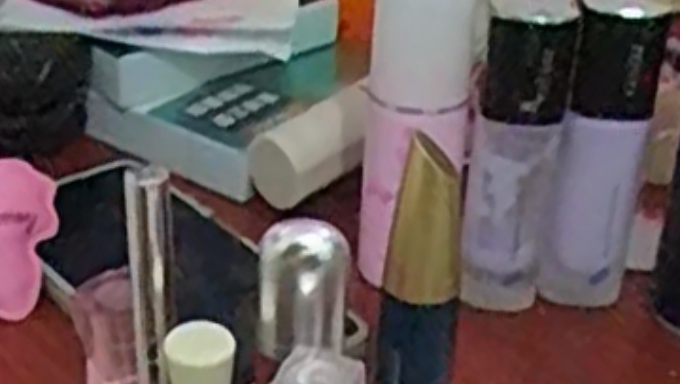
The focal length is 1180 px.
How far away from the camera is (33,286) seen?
443mm

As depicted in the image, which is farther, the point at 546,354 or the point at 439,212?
the point at 546,354

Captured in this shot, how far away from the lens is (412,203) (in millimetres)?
328

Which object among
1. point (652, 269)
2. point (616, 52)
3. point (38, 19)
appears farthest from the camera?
point (38, 19)

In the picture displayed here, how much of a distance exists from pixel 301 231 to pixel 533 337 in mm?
183

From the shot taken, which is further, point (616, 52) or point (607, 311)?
point (607, 311)

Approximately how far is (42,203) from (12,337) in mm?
52

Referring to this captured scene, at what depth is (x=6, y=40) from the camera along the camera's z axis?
1.663 feet

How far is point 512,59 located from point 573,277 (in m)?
0.095

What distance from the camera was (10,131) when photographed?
0.533 m

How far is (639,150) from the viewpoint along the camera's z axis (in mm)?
442

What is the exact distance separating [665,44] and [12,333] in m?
0.260

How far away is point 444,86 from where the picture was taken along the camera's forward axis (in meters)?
0.437

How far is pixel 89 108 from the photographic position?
21.13 inches

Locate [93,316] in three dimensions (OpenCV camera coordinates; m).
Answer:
(-0.076, 0.039, 0.364)

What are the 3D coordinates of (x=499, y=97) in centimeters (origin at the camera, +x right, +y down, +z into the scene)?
(5.7, -3.4, 42.8)

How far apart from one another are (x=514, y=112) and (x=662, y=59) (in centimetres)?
5.4

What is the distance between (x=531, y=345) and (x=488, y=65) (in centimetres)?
11.5

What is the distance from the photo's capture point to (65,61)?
0.529 metres

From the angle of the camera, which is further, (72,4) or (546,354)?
(72,4)

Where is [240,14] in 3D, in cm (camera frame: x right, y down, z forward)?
(-4.9, -8.7, 57.8)

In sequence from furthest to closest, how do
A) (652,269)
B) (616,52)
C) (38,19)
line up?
(38,19), (652,269), (616,52)

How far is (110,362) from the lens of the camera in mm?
370
